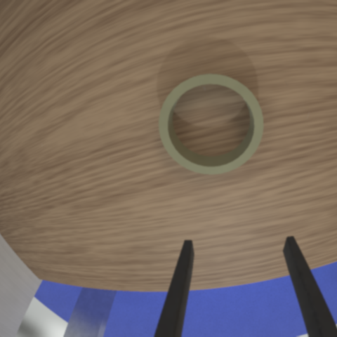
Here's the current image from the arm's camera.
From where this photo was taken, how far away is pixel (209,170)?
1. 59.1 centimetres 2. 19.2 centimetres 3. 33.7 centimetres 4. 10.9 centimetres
2.
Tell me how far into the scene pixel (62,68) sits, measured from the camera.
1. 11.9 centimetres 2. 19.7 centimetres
2.
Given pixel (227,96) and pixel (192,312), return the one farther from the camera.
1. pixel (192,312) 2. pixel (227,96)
1.
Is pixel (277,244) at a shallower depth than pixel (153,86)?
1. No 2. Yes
1.
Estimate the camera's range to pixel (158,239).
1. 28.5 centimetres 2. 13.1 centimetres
1.
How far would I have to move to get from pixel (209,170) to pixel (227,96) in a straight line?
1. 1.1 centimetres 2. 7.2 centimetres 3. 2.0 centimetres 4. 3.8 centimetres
2.
